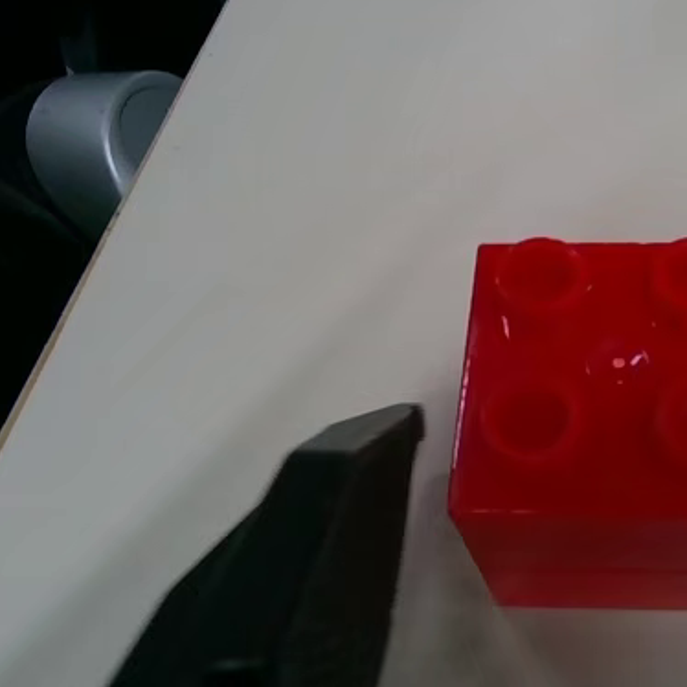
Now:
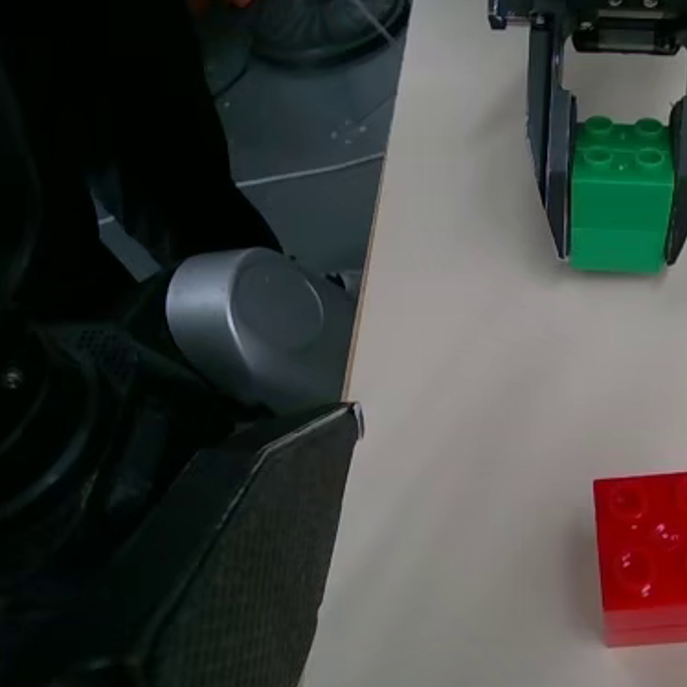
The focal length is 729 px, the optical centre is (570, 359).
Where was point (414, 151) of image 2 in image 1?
out of view
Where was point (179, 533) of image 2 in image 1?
on the gripper
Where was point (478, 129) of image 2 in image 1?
out of view
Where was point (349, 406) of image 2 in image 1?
on the gripper
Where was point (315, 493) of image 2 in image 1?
on the gripper
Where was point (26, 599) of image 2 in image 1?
out of view
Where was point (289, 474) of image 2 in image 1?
on the gripper
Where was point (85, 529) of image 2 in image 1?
out of view
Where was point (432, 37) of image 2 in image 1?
out of view
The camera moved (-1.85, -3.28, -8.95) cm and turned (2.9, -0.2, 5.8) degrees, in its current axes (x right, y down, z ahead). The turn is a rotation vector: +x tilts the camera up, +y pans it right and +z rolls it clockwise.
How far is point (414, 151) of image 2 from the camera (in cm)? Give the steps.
Match in image 1: out of view, so can't triangulate
Depth by eye ≈ 30.1 cm
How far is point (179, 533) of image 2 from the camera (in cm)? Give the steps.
Match in image 1: it moves with the camera, so can't triangulate
Depth by eye ≈ 6.2 cm
